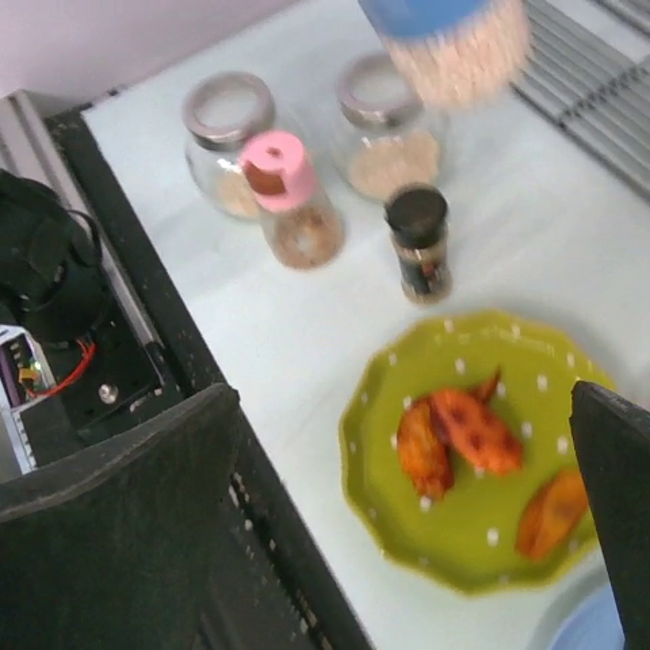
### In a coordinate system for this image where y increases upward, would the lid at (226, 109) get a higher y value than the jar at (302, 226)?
yes

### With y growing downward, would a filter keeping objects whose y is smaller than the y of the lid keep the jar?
no

